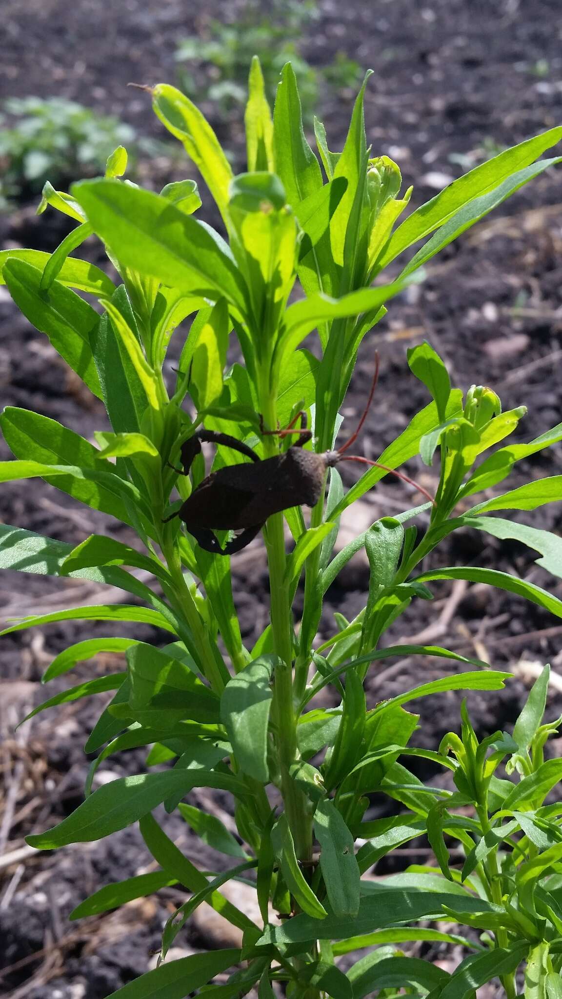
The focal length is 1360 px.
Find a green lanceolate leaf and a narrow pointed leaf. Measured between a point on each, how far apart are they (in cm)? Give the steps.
Green lanceolate leaf: pixel (369, 916), depth ≈ 21.2 cm
Narrow pointed leaf: pixel (126, 805), depth ≈ 20.4 cm
Gap in the image plane ≈ 4.2 cm
Depth gap = 21.2 - 20.4 = 0.8 cm
Distance = √(gap in the image plane² + depth gap²) = √(4.2² + 0.8²) = 4.3 cm
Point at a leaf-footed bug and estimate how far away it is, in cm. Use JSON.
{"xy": [260, 482], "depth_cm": 18.1}
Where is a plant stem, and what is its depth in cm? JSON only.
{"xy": [285, 665], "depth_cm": 20.9}
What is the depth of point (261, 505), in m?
0.182
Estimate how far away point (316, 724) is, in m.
0.228
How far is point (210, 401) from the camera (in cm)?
18.6
